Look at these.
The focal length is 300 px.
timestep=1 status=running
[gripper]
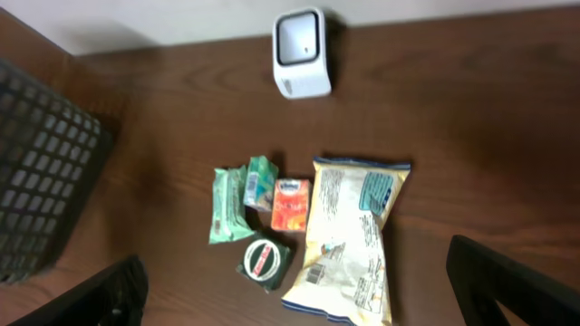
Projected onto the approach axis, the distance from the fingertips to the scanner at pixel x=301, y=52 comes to 41.7 centimetres.
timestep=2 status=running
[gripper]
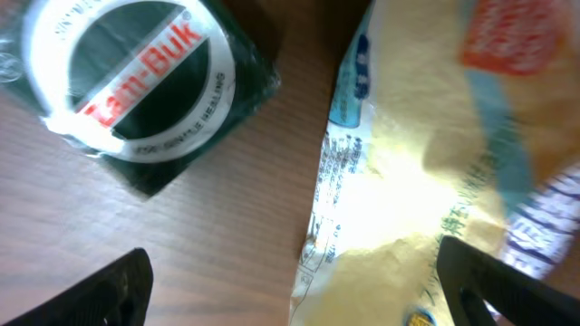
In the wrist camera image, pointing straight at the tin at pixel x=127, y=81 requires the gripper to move up.
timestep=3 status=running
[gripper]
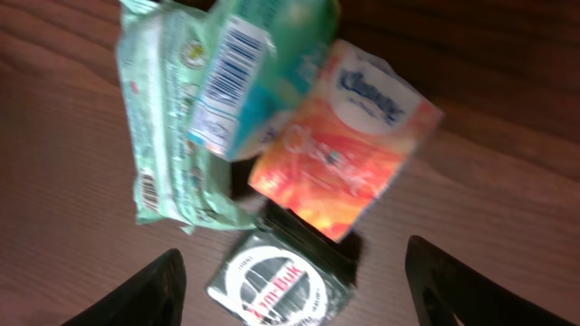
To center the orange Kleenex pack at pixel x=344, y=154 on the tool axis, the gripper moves 2.4 centimetres right and 2.3 centimetres up.
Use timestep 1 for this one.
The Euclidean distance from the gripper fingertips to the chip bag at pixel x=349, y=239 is 28.4 centimetres.
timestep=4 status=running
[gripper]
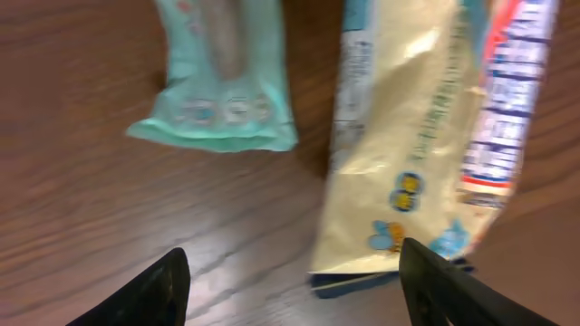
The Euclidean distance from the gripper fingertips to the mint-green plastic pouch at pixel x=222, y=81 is 8.5 centimetres.
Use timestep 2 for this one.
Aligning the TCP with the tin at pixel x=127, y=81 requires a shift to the left.
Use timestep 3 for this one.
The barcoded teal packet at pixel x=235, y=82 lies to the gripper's left.
